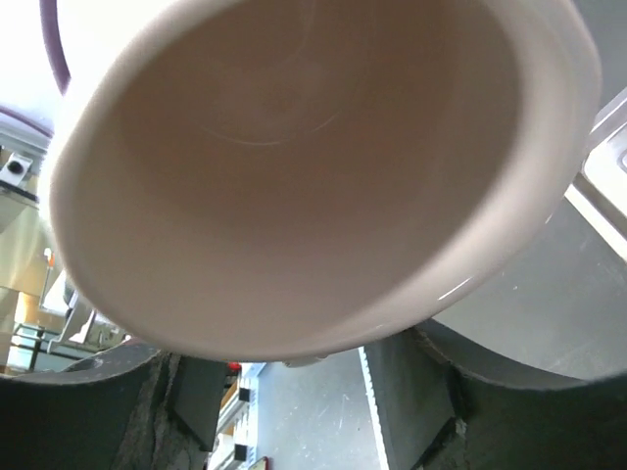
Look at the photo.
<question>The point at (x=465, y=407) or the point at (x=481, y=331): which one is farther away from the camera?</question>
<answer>point at (x=481, y=331)</answer>
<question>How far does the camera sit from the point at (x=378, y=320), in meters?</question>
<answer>0.092</answer>
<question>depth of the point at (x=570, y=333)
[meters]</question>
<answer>0.297</answer>
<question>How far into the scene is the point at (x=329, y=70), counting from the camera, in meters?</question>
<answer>0.131</answer>
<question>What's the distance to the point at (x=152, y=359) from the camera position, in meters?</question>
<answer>0.077</answer>
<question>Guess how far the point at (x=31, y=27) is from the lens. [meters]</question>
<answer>0.615</answer>
